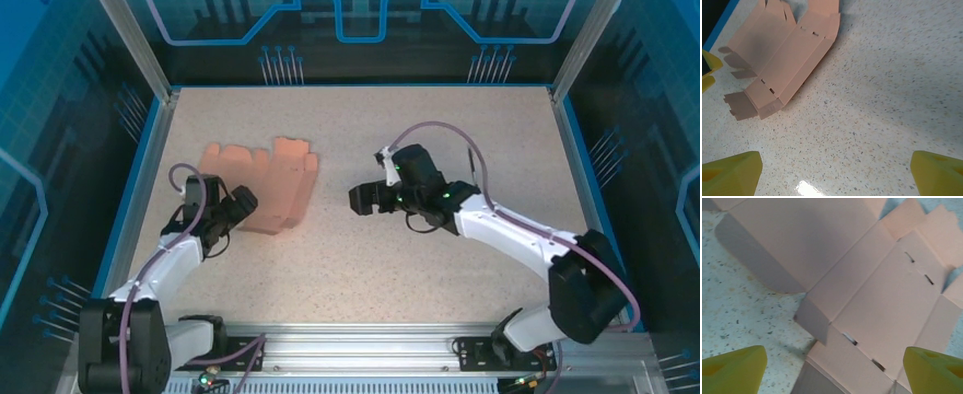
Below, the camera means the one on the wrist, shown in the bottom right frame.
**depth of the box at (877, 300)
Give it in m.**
approximately 0.199 metres

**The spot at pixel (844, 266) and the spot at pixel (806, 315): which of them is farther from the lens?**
the spot at pixel (844, 266)

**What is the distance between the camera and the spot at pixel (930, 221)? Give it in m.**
approximately 0.230 metres

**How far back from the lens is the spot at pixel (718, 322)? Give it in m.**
approximately 0.131 metres

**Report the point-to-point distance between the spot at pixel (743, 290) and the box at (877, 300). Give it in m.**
approximately 0.148 metres

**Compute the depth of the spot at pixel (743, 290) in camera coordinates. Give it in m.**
approximately 0.141 metres

